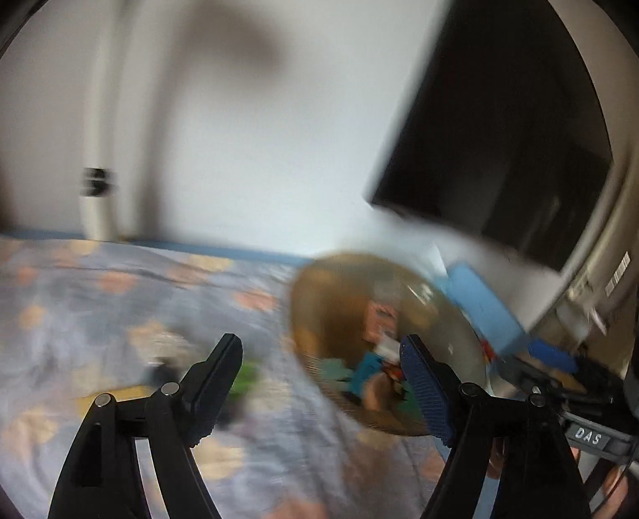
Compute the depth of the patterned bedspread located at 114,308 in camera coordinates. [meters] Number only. 0.221
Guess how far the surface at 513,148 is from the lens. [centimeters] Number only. 28.6
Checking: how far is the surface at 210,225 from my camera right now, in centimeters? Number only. 37.4
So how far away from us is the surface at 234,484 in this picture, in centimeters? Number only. 14.4
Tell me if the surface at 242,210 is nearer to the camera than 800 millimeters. yes
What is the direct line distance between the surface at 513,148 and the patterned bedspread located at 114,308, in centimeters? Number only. 58.6
